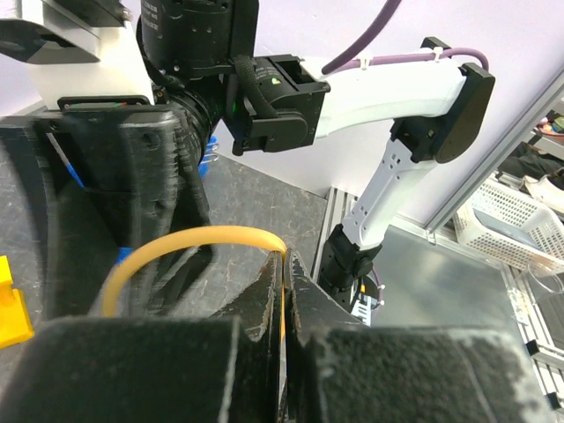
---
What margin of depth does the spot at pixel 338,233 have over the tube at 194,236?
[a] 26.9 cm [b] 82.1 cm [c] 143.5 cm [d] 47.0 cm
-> d
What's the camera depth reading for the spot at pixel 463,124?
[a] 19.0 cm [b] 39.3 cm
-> b
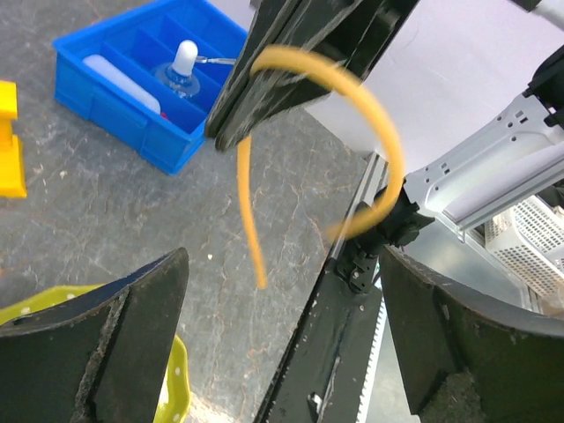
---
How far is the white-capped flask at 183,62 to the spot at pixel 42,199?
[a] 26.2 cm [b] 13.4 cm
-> a
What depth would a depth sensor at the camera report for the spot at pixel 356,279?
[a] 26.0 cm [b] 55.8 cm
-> b
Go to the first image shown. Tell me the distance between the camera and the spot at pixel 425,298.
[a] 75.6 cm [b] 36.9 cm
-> a
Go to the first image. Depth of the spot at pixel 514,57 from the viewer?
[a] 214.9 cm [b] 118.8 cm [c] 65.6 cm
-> c
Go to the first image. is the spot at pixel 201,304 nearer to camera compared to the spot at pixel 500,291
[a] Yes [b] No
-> a
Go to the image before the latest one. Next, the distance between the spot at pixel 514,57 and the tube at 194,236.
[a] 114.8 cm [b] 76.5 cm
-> b
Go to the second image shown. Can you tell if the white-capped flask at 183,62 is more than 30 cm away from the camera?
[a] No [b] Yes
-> b
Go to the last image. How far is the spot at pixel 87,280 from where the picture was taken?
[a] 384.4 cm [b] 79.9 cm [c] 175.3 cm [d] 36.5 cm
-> d
